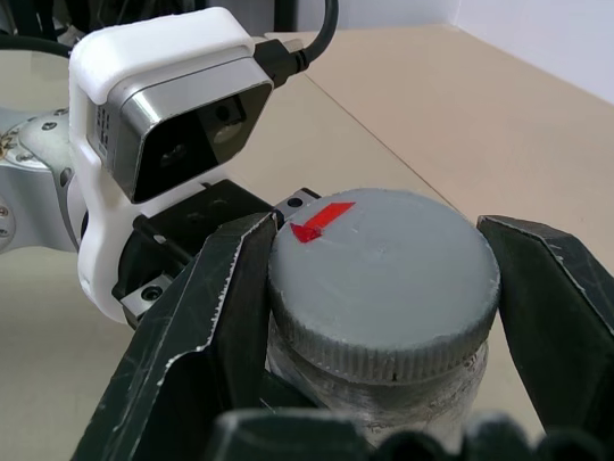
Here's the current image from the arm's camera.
Could you tell me the width of the grey lid? Tell me briefly. Answer: In reality, the grey lid is 4.4 cm wide.
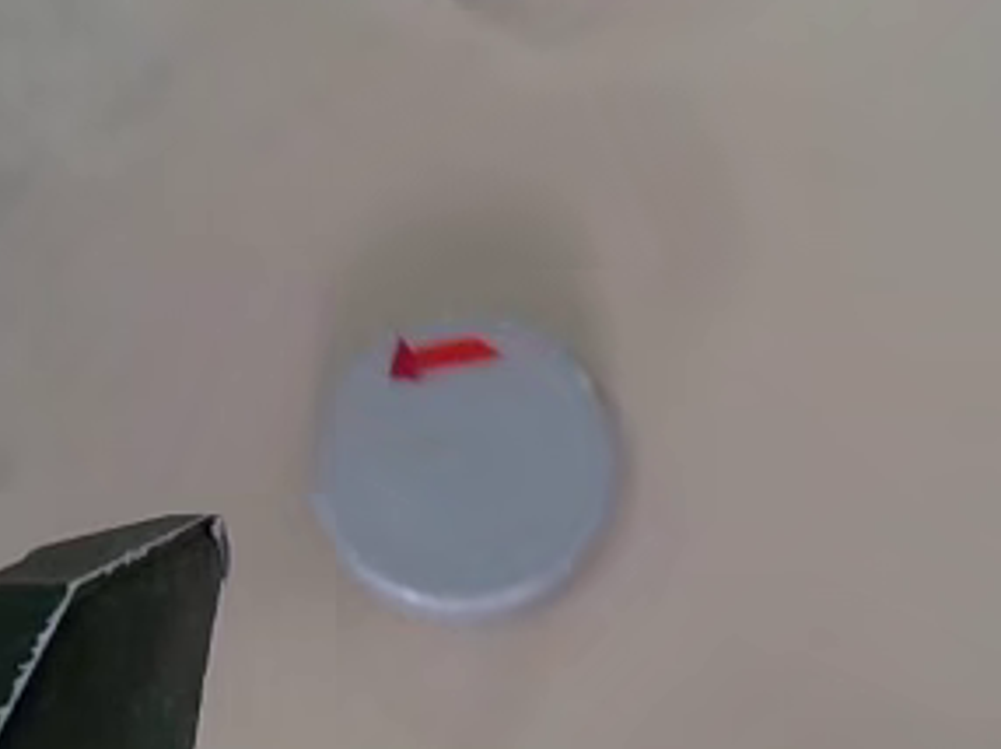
Could you tell me the width of the lid? Tell me briefly. Answer: In reality, the lid is 5.2 cm wide.
